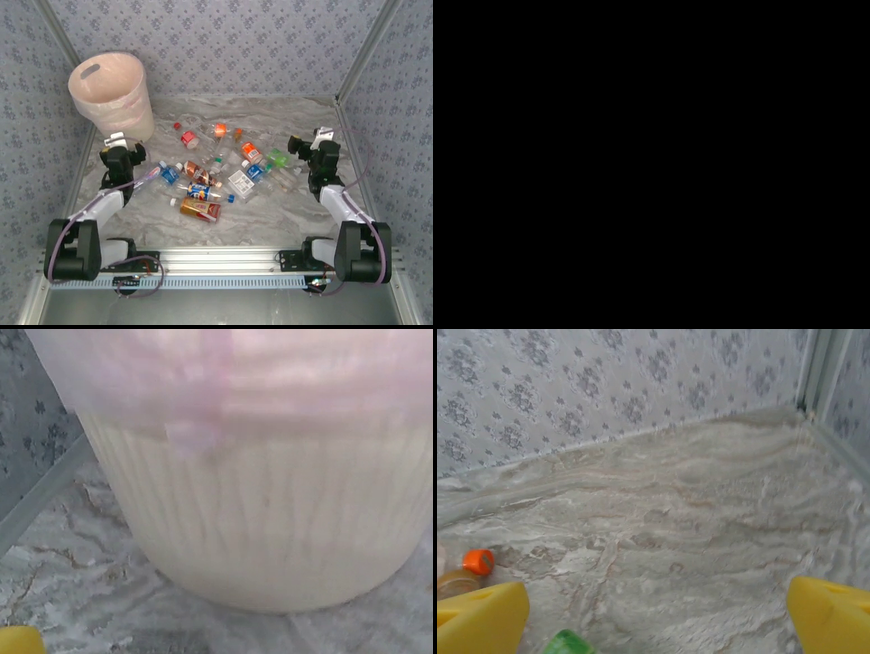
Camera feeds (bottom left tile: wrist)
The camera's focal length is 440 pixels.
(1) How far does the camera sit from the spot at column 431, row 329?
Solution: It's roughly 11.1 centimeters from the lens.
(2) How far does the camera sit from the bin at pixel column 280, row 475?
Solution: It's roughly 15.5 centimeters from the lens.
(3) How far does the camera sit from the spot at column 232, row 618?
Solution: It's roughly 25.8 centimeters from the lens.
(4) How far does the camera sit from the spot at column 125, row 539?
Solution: It's roughly 30.6 centimeters from the lens.
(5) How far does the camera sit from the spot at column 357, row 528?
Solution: It's roughly 19.1 centimeters from the lens.
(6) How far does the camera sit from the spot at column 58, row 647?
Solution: It's roughly 25.6 centimeters from the lens.
